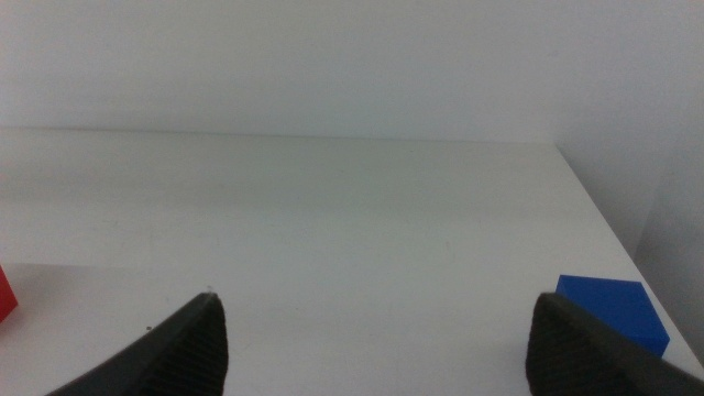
Q1. How far from pixel x=510, y=352 is the blue cube at x=613, y=314? Roughly is fine.
A1. 0.08 m

Q2. What's the z-distance of the blue cube at x=613, y=314 from the camera? Roughly is fine.
A2. 0.28 m

Q3. From this vantage point, how far off is pixel x=700, y=36? Roughly is fine.
A3. 0.55 m

Q4. Report the depth value at pixel x=228, y=205. Roughly is fine.
A4. 0.49 m

Q5. Is pixel x=190, y=354 nearer the camera than pixel x=156, y=311 is? (yes/no)
A5. Yes

Q6. Tell me the distance between pixel x=156, y=311 and pixel x=392, y=160. Roughly is fine.
A6. 0.32 m

Q7. Camera-to-pixel x=87, y=162 range? Roughly is fine.
A7. 0.55 m

